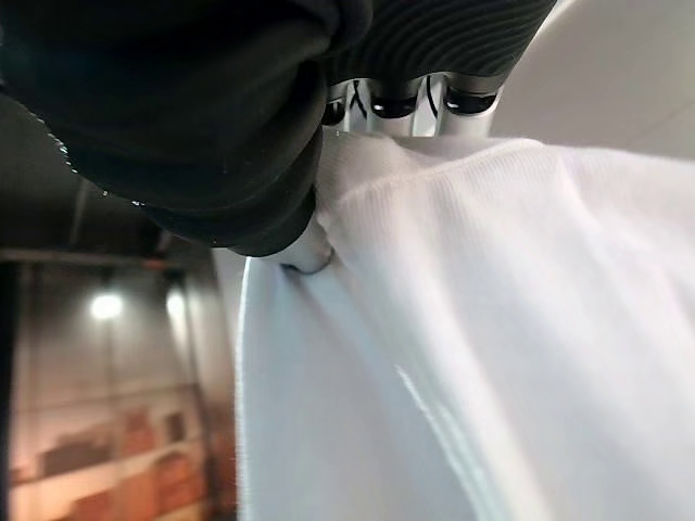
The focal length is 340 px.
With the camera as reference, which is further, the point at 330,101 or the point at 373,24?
the point at 330,101

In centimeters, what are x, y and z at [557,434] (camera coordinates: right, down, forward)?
(6.9, 4.8, 10.4)

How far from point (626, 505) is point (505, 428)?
3.9cm

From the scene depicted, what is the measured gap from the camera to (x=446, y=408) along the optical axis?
0.10 meters

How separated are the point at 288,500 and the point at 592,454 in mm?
92

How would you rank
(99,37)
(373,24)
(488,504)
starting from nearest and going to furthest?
1. (99,37)
2. (373,24)
3. (488,504)

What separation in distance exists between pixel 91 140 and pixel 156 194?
13mm

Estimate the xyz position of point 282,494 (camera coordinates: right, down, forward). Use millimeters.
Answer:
(-15, 66, 105)

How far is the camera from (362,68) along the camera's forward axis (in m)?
0.09

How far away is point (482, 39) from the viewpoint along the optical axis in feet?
0.27

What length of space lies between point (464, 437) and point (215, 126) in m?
0.10

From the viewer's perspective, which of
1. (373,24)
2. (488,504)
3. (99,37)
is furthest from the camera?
(488,504)

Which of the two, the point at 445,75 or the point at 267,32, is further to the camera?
the point at 445,75

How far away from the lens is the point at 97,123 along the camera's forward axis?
0.05m

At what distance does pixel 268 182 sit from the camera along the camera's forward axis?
67 millimetres

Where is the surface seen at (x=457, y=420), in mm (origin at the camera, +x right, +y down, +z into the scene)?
(37, 43, 102)

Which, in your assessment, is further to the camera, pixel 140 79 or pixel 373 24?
pixel 373 24

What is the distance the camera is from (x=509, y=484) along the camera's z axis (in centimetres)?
9.8

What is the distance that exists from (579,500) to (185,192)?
13.2 centimetres

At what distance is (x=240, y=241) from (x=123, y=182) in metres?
0.03

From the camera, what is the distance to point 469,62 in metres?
0.09

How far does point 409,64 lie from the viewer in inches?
3.43

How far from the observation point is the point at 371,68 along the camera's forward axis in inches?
3.43
